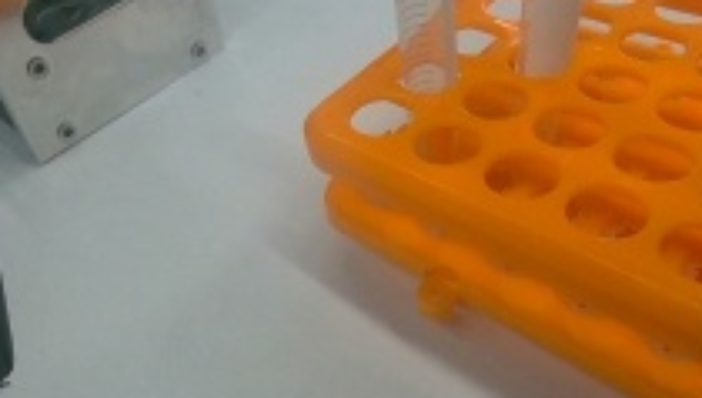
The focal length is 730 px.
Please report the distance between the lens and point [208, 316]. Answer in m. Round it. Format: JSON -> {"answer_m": 0.22}
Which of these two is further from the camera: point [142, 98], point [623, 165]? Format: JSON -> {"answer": "point [142, 98]"}
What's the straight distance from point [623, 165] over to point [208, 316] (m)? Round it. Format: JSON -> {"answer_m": 0.13}
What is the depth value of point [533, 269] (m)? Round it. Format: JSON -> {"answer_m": 0.17}
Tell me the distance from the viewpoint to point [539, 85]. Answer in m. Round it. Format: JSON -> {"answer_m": 0.21}
